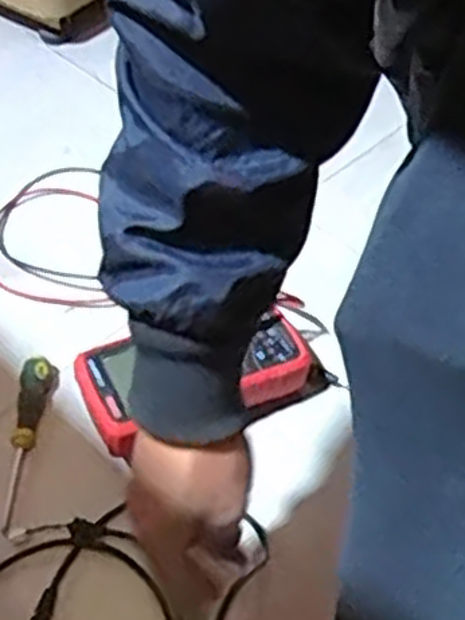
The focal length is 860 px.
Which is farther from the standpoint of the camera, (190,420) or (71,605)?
(71,605)

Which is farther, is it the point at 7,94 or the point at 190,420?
the point at 7,94

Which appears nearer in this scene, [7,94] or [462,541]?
[462,541]

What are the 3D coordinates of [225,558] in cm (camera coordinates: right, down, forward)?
(-0.4, 16.2, 58.7)

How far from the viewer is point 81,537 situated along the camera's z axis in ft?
2.218

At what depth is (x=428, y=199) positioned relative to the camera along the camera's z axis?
0.349 m

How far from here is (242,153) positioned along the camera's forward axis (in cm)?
42.3

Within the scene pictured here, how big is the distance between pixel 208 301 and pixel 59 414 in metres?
0.348

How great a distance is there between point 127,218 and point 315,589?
35.6 centimetres

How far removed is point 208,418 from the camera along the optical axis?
0.491 m

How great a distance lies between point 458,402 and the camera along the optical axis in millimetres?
316

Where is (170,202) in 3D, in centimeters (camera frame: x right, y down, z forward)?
(-3.1, -5.4, 42.6)

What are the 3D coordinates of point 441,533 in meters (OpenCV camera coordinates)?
(0.074, 0.078, 0.312)

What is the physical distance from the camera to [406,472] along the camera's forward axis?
1.056 ft

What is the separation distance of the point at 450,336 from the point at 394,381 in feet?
0.091

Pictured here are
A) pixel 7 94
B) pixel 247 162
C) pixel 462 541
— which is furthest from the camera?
pixel 7 94

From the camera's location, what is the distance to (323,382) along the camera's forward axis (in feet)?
2.484

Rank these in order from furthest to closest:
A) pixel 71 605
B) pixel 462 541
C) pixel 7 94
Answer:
pixel 7 94
pixel 71 605
pixel 462 541

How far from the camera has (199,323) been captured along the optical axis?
449 millimetres

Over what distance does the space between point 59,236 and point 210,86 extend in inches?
22.19

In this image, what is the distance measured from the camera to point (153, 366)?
48.3cm

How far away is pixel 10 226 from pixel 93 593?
409 mm

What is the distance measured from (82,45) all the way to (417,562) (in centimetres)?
95.2
